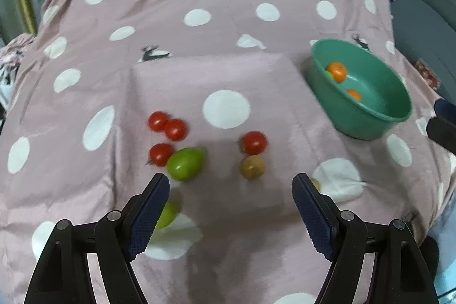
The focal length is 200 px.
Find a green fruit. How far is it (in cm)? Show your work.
Pixel: (184, 164)
Endpoints: (180, 149), (193, 177)
Size in the image = sqrt((193 - 180)^2 + (177 - 149)^2) = 31 px
Real size: about 3.3 cm
Distance from the camera = focal length * real size / size in the image = 200 * 3.3 / 31 = 21.3 cm
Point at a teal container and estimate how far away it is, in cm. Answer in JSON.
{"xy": [385, 105], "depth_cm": 30.3}
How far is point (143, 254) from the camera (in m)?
0.13
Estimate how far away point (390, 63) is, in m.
0.49
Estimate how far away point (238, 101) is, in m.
0.29
